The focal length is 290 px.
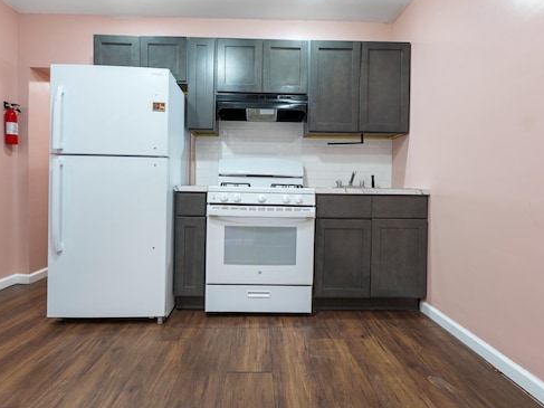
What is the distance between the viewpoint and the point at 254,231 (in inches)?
86.8

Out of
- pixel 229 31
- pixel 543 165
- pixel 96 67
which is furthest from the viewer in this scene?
pixel 229 31

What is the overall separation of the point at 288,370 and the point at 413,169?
188cm

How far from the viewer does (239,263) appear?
7.22 ft

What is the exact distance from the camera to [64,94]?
184 centimetres

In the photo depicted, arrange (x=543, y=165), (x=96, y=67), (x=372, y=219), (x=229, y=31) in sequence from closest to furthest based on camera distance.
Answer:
(x=543, y=165), (x=96, y=67), (x=372, y=219), (x=229, y=31)

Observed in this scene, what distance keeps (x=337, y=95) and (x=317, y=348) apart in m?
1.97

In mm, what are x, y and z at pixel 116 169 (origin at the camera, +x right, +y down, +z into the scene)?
(-1040, -235, 1918)

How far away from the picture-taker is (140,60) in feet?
7.92

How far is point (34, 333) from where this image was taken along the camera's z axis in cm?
184

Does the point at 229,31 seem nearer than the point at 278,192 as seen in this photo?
No

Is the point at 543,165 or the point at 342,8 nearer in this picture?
the point at 543,165

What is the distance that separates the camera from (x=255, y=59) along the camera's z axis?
2.47 meters

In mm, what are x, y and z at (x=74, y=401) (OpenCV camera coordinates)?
(-857, 851, 1283)

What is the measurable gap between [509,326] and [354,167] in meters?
1.73

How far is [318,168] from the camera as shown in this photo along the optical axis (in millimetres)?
2904

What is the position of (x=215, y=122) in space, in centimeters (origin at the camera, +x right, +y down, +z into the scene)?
(-50, -71, 251)

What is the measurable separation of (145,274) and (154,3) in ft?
7.52

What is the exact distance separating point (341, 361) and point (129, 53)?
278cm

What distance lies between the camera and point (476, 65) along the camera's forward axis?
1763 mm

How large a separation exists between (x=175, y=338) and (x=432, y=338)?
1.62 m

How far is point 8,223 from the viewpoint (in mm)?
2593

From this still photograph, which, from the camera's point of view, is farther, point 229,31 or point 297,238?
point 229,31
